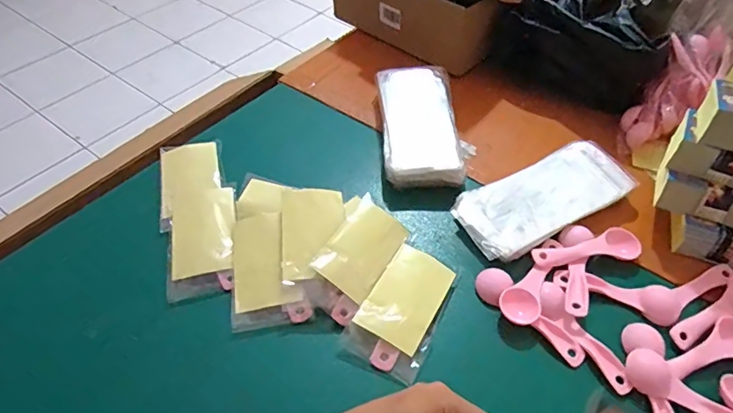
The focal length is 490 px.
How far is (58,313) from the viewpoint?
0.451 meters

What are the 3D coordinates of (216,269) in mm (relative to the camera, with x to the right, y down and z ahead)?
(-138, 57, 472)

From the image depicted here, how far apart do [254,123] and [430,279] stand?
306mm

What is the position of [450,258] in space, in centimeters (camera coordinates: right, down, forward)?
(8.4, 5.1, 48.8)

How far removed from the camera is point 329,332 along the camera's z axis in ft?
1.458

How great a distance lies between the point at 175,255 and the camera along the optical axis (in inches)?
18.85

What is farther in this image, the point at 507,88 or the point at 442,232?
the point at 507,88

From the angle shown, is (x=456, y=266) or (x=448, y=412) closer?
(x=448, y=412)

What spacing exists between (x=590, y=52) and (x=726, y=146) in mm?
241

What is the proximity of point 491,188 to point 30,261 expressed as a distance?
447mm

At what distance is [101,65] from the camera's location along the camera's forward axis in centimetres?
204.0

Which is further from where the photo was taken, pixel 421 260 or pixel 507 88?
pixel 507 88

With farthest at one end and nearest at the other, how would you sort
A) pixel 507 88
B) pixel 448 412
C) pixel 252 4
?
pixel 252 4, pixel 507 88, pixel 448 412

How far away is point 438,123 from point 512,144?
0.359 feet

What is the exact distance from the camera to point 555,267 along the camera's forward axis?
472 millimetres

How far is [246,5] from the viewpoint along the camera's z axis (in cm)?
241.6

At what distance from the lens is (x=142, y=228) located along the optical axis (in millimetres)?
498

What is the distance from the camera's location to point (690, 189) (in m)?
0.459

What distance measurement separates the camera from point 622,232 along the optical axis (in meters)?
0.483

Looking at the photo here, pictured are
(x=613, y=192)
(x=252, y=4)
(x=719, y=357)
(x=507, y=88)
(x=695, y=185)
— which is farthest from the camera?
(x=252, y=4)

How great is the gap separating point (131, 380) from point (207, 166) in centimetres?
21.8

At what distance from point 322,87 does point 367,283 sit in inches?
12.64

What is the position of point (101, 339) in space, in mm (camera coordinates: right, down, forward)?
(-227, 113, 447)
